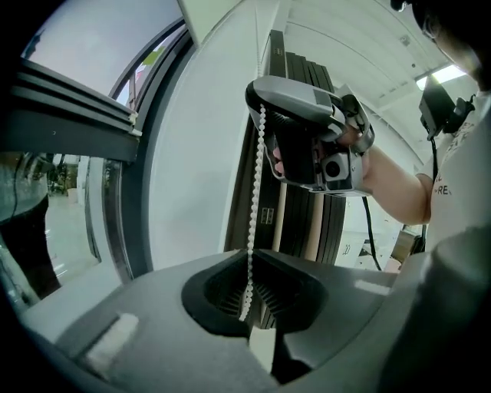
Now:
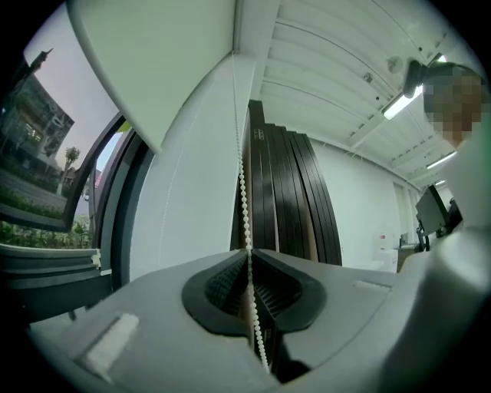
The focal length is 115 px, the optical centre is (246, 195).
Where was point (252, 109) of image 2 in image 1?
[272, 37]
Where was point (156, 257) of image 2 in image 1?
[186, 119]
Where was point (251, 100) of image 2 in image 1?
[272, 30]
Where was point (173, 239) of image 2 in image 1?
[203, 103]
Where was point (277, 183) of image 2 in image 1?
hidden
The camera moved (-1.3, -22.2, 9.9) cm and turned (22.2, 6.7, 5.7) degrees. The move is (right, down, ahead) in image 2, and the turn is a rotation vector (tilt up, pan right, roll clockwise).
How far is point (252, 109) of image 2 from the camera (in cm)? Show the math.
Same point in image 1: (272, 37)
Lens distortion: too large to triangulate
Estimated depth ≈ 42.1 cm
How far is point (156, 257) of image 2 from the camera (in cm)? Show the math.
Same point in image 1: (186, 119)
Lens distortion: too large to triangulate
Estimated depth ≈ 20.5 cm
